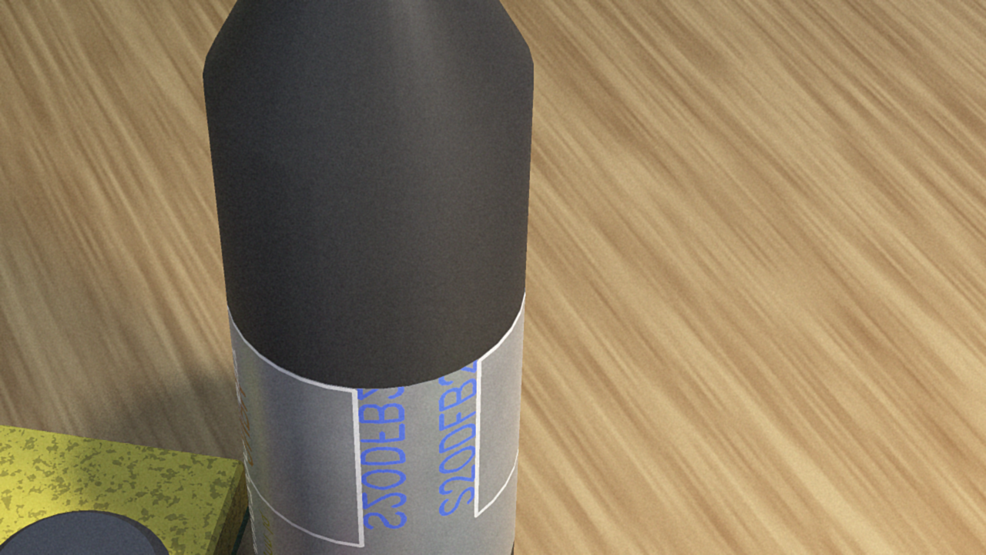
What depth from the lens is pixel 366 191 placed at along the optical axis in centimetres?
47.4

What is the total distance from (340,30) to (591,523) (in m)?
0.282

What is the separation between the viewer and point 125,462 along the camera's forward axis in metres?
0.666

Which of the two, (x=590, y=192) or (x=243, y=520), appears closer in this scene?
(x=243, y=520)

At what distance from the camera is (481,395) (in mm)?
546

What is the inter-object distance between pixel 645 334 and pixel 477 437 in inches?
8.44

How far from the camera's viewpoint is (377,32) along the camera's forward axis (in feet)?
1.513

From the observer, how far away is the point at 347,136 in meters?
0.468

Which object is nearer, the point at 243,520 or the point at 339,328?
the point at 339,328

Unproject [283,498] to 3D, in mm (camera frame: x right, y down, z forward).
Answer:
(-64, 67, 573)

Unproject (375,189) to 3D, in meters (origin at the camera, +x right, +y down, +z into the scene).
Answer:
(-0.029, -0.022, 0.474)

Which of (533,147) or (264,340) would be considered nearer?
(264,340)

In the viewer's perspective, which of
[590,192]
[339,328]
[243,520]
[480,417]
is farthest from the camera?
[590,192]

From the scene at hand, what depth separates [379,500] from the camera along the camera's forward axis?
558 millimetres

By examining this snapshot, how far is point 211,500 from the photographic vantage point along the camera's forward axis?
654mm

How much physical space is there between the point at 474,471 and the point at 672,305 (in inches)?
8.82

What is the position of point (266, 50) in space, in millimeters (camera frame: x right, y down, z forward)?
(-56, -57, 471)

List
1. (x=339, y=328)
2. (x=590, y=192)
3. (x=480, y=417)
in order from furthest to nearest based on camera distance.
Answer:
(x=590, y=192) > (x=480, y=417) > (x=339, y=328)

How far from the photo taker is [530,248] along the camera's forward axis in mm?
794

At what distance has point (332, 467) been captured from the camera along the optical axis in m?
0.550

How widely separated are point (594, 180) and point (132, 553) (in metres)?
0.367

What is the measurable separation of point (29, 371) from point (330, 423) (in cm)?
24.2

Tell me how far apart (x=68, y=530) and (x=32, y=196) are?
327mm
